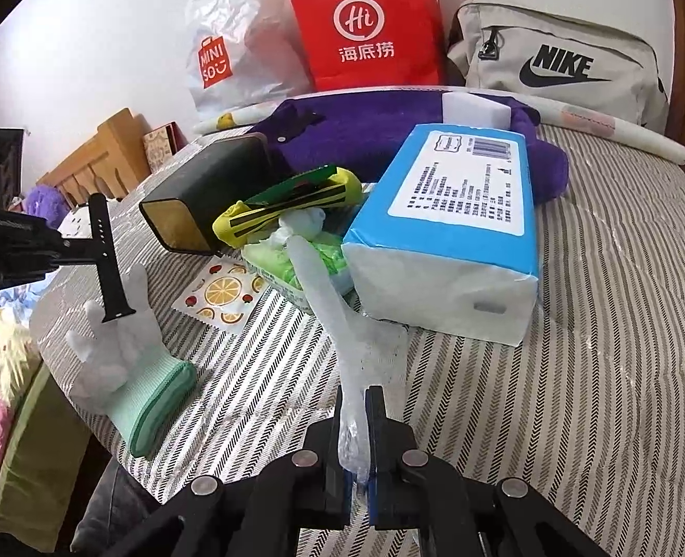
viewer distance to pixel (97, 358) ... 19.8 cm.
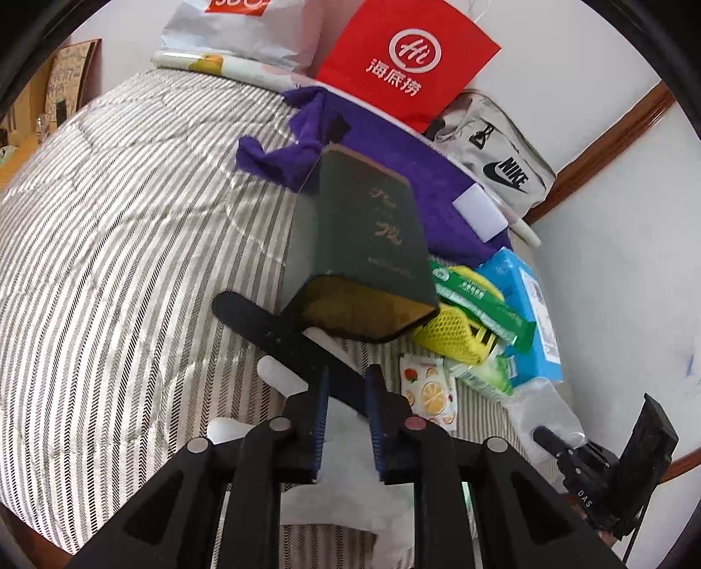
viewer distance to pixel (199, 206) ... 16.5 cm.
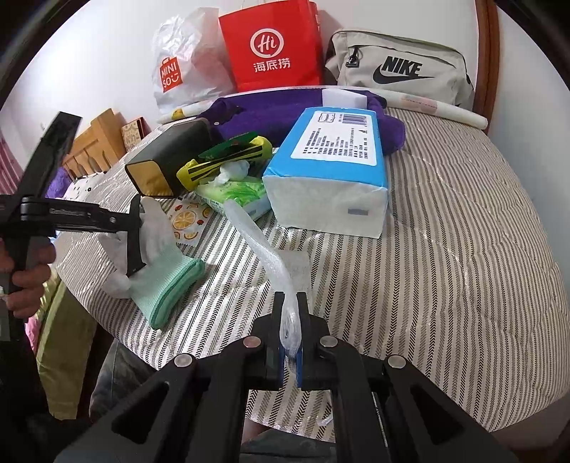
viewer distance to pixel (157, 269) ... 17.6 cm.
